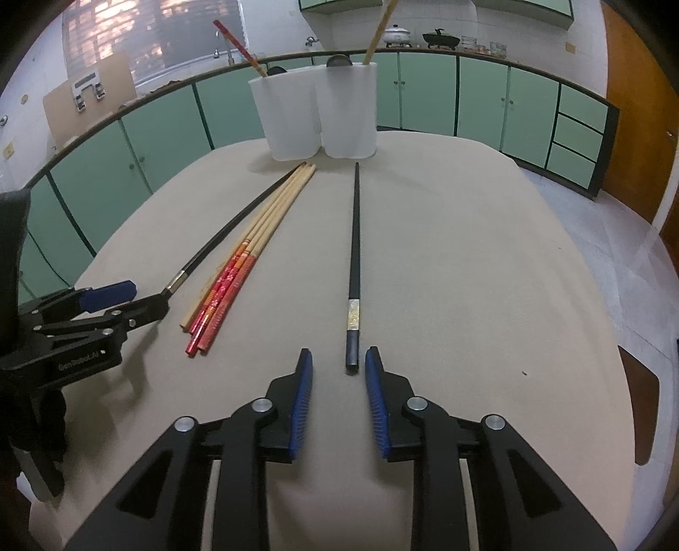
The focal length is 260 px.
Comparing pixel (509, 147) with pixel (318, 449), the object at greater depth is pixel (509, 147).
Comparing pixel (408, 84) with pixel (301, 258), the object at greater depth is pixel (408, 84).
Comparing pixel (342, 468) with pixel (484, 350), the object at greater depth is pixel (484, 350).
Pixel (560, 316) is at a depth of 122 millimeters.
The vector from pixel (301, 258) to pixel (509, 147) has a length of 1983 millimeters.
